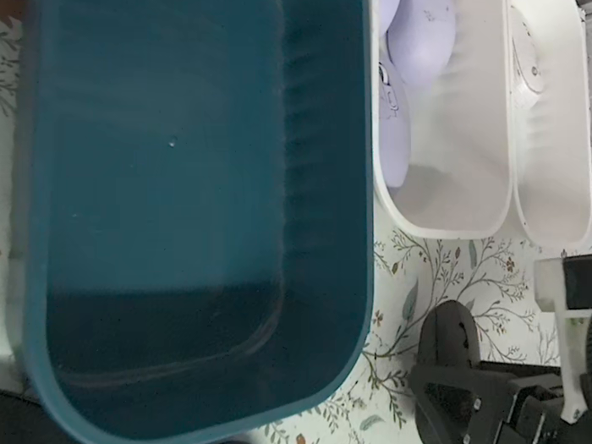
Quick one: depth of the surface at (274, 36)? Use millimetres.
About 345 millimetres from the camera.
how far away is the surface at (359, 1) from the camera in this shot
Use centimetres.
About 30.8 centimetres from the camera.
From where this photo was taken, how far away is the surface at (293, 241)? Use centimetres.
34.2 centimetres or so.
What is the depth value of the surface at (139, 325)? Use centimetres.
About 29.6 centimetres from the camera.
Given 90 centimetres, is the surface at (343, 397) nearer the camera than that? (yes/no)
yes
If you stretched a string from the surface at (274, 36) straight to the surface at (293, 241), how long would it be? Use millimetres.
Looks like 116 millimetres.
